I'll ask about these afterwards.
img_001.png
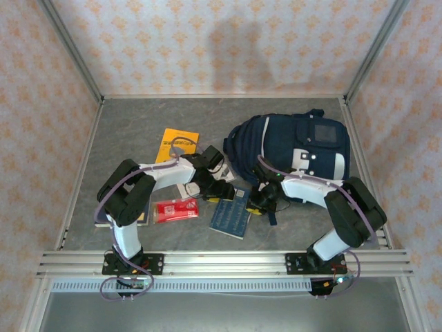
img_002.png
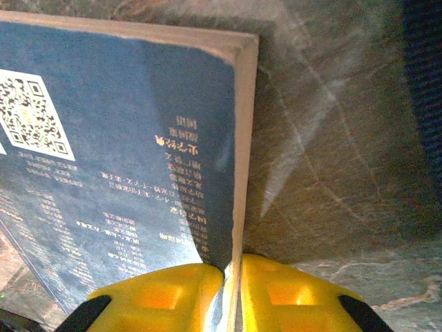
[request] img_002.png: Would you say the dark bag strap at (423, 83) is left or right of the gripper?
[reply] right
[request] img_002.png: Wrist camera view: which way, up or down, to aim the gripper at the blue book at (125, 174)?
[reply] up
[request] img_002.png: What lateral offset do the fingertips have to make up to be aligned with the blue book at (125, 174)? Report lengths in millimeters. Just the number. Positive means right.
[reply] -27
